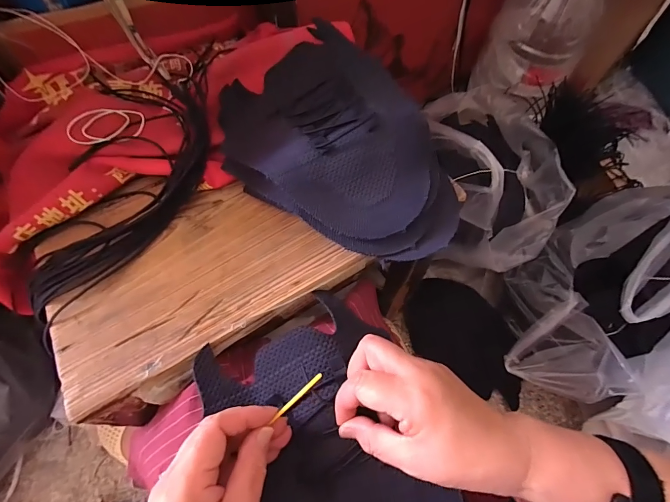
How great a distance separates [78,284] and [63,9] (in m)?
0.304

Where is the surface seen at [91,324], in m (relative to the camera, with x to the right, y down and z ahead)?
(-0.226, 0.068, 0.332)

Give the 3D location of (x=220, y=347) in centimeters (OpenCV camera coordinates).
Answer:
(-10.6, 8.9, 32.9)

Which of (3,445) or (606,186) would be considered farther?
(606,186)

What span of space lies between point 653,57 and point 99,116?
1.322 metres

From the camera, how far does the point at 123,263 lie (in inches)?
13.88

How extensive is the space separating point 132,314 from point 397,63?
0.684 metres

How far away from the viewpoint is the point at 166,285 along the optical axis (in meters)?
0.347

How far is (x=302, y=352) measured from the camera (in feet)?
1.003

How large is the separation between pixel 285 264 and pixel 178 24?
1.077 ft

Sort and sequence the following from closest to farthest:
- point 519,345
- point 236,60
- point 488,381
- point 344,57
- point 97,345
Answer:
point 97,345, point 344,57, point 236,60, point 519,345, point 488,381

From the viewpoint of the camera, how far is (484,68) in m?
0.925

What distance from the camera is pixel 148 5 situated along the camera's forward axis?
40.2 cm

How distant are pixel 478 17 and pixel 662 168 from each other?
638mm

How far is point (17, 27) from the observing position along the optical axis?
0.380 metres

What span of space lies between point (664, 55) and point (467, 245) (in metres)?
0.907

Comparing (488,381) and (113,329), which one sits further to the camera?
(488,381)

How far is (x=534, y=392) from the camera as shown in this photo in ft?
2.400

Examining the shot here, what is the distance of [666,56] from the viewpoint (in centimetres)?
94.1

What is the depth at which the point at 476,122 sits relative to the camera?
799 mm

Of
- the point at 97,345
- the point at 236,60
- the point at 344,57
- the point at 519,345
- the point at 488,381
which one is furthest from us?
the point at 488,381

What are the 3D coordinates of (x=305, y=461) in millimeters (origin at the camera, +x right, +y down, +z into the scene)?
(-24, 173, 288)
